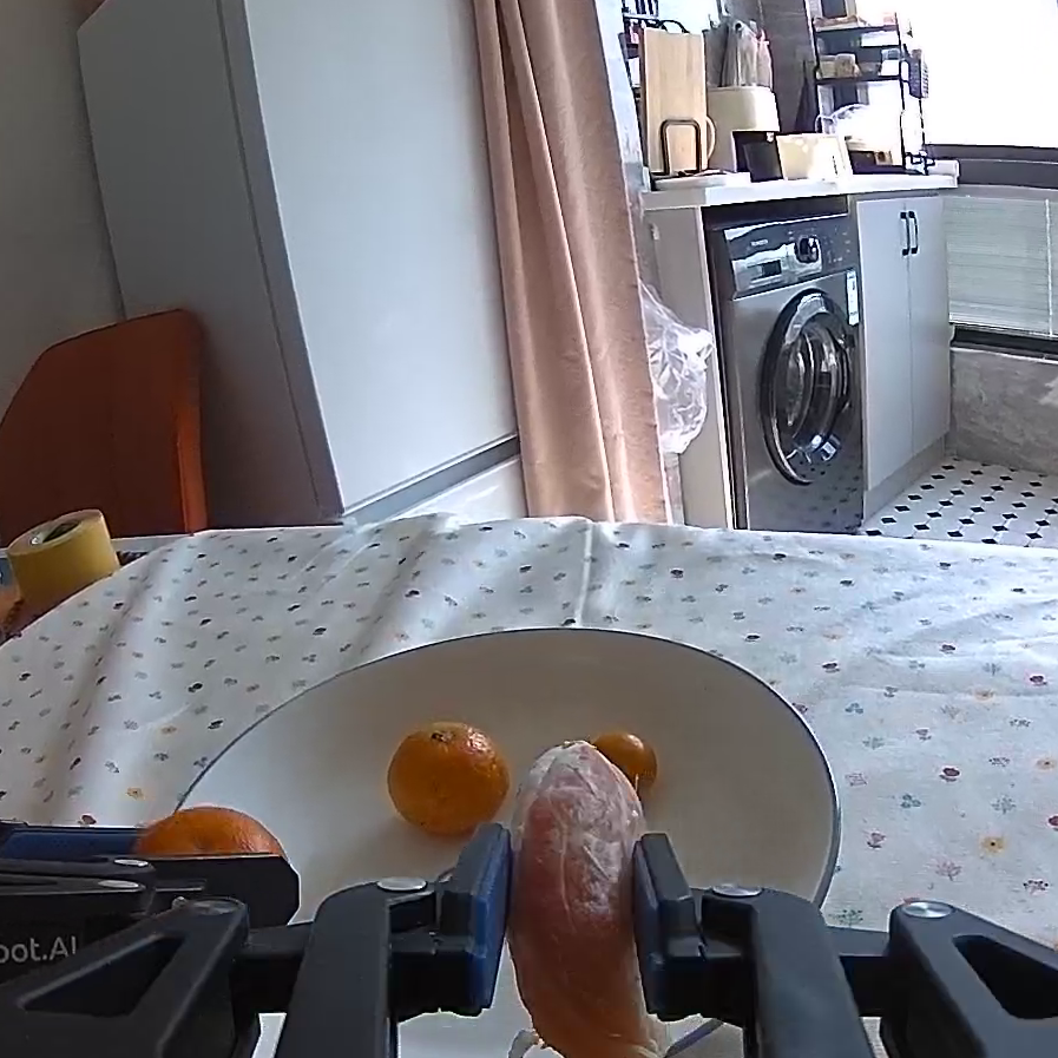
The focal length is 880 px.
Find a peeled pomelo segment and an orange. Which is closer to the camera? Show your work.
Peeled pomelo segment: at (582, 813), depth ≈ 13.3 cm
Orange: at (449, 781), depth ≈ 27.8 cm
Comparison: 13.3 < 27.8
Closer to the camera: peeled pomelo segment
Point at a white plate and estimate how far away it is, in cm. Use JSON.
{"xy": [744, 807], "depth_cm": 26.1}
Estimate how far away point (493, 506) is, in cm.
128.3
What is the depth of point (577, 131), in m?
1.140
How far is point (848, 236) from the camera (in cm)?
187.5
